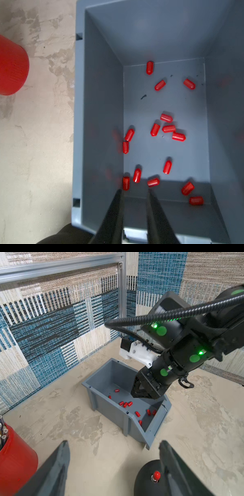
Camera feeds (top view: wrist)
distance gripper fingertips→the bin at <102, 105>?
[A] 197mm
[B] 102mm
B
